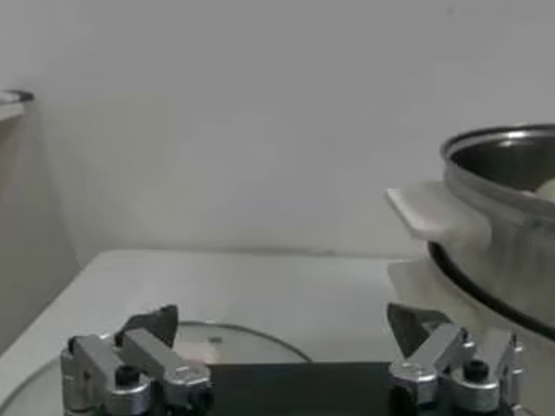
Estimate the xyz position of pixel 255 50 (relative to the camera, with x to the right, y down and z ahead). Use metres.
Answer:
(-0.029, -0.198, 0.653)

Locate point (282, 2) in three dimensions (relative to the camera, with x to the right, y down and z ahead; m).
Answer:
(0.005, -0.251, 0.633)

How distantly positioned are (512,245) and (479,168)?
0.497 ft

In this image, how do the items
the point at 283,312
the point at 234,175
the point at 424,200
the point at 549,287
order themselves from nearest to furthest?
the point at 549,287
the point at 424,200
the point at 283,312
the point at 234,175

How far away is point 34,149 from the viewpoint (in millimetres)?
716

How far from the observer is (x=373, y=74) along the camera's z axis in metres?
0.652

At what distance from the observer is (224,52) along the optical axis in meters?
0.657

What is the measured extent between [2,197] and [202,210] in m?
0.294

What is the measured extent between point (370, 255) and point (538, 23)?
35.2cm

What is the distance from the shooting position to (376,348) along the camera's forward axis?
0.530 meters

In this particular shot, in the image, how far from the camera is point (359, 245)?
2.394ft

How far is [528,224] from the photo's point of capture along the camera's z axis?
27.7 centimetres

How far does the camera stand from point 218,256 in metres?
0.724

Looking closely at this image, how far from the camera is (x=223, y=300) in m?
0.616

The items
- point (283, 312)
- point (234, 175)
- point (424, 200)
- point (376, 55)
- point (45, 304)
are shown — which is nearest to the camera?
point (424, 200)

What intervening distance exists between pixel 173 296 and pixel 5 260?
0.325 m

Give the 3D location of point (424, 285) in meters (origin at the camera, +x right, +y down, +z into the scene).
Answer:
(0.096, 0.050, 0.349)

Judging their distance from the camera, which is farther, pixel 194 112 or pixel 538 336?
pixel 194 112

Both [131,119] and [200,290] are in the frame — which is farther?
[131,119]

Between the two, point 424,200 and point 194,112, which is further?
point 194,112

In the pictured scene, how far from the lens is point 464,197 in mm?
320

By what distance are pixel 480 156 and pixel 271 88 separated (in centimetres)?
31.4

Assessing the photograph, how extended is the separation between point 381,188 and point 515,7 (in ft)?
0.873
